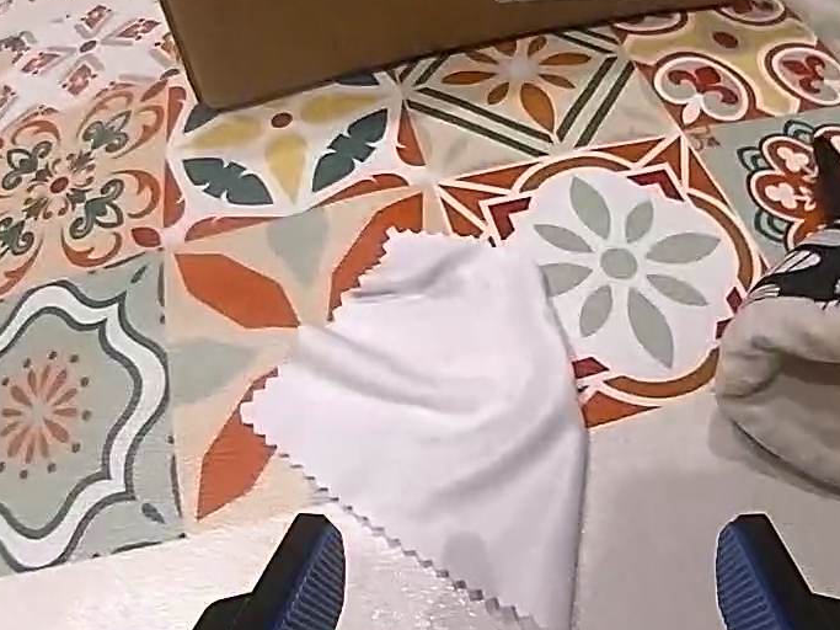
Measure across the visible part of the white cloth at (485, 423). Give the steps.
Physical size ~ 7.0 cm
Edge pixels: (394, 543), (557, 330)
Size in pixels = sqrt((557 - 394)**2 + (543 - 330)**2) = 268 px
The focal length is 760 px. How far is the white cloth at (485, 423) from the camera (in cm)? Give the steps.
Distance from the camera = focal length * physical size / size in pixels = 760 * 7.0 / 268 = 19.9 cm
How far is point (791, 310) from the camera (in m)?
0.161
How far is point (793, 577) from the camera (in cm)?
9.5
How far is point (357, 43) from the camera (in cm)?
25.6
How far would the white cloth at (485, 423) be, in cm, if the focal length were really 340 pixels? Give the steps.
Distance from the camera = focal length * physical size / size in pixels = 340 * 7.0 / 268 = 8.9 cm
